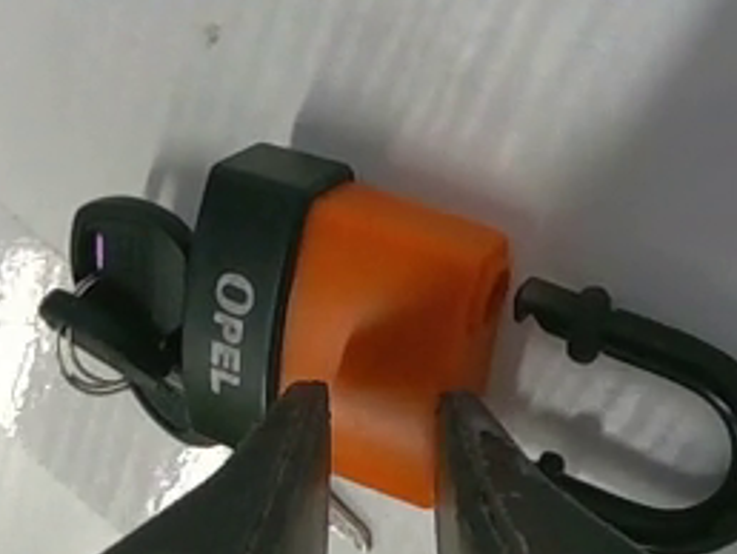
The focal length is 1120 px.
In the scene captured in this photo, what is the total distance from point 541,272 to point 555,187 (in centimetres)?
1.3

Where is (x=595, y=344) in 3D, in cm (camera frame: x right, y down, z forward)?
(3.0, 0.9, 14.9)

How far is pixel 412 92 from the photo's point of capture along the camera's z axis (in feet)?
0.53

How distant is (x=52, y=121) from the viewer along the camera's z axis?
0.654 feet

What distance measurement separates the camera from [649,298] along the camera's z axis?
5.95 inches

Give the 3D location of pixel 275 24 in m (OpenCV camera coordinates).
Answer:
(-0.014, -0.038, 0.169)

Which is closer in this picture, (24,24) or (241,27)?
(241,27)

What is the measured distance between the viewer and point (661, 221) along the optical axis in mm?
147

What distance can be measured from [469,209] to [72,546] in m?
0.12

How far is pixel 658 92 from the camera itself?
14.2cm

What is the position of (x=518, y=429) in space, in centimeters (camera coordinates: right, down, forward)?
(2.3, 2.3, 16.8)

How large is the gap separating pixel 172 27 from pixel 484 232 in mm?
65

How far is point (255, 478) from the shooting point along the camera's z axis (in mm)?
106

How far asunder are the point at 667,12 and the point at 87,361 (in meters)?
0.13

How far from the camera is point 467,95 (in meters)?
0.16

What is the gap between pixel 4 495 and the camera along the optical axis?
241mm

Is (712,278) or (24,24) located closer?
(712,278)

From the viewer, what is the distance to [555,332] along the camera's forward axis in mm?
152

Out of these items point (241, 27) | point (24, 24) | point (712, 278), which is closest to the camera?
point (712, 278)

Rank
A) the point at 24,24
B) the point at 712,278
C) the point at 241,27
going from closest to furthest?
1. the point at 712,278
2. the point at 241,27
3. the point at 24,24

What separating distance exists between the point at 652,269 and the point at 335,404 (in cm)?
4.7

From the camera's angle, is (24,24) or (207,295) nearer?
(207,295)
